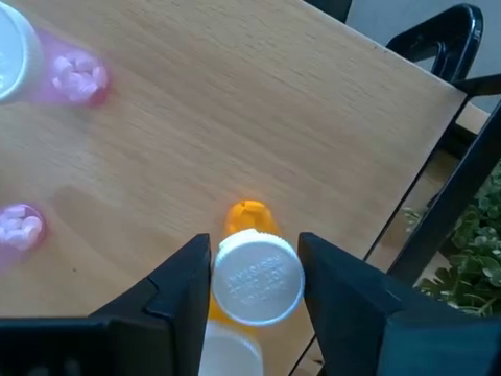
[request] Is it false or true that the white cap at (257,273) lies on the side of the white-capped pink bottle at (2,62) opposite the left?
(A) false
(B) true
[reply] (B)
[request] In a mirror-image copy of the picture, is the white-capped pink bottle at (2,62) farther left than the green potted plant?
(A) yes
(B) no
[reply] (B)
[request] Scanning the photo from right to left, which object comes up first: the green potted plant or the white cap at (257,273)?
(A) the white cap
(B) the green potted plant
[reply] (B)
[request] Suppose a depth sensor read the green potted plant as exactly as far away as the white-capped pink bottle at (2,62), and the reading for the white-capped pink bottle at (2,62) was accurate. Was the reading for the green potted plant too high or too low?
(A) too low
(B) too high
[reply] (A)
